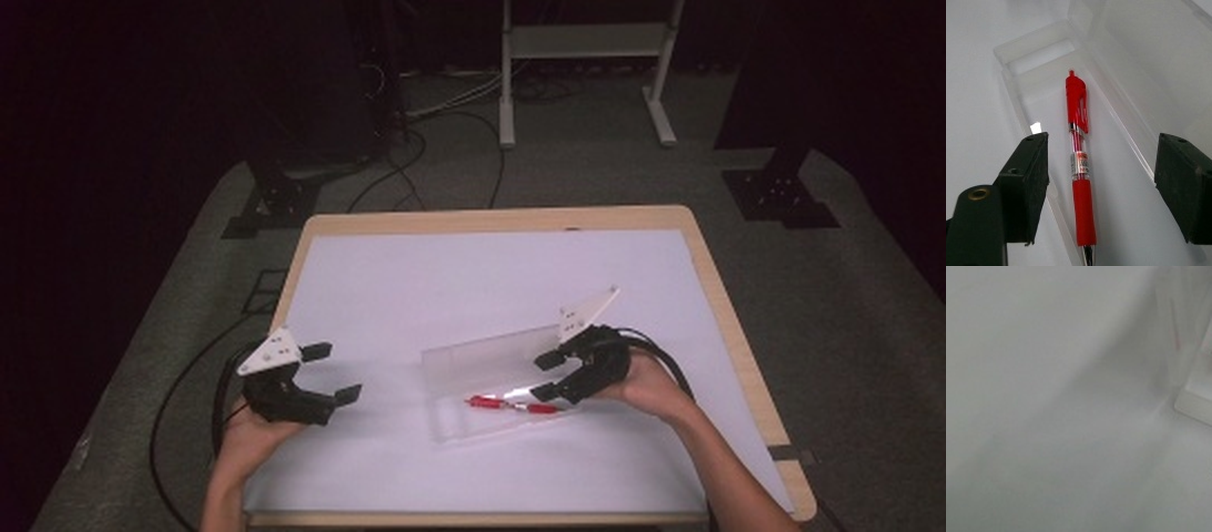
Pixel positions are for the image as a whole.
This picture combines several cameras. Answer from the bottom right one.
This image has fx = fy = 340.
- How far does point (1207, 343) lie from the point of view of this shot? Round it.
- It's roughly 27 cm from the lens.
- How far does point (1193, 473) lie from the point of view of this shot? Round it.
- I'd say 20 cm.
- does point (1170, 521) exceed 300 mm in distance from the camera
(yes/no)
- no
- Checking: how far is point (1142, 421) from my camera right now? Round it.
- Close to 22 cm.
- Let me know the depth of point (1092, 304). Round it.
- 29 cm from the camera.
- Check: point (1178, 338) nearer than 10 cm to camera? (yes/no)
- no
